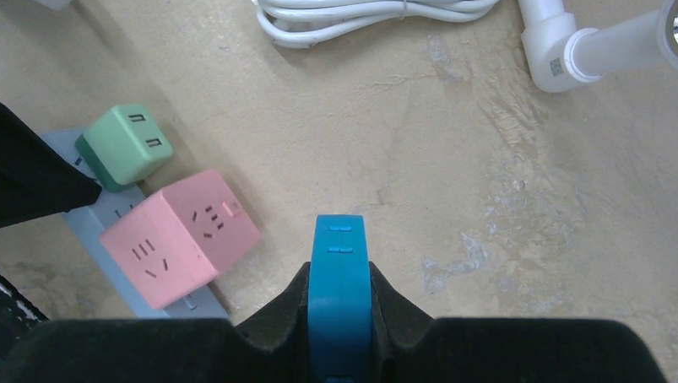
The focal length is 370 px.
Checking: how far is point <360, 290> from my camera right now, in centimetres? about 9.4 centimetres
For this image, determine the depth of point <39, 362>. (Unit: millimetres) about 32 millimetres
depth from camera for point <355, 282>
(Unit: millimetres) about 98 millimetres
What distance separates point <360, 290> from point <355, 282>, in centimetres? about 0.4 centimetres
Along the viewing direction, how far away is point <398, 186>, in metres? about 0.281 metres
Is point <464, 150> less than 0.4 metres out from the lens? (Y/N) Y
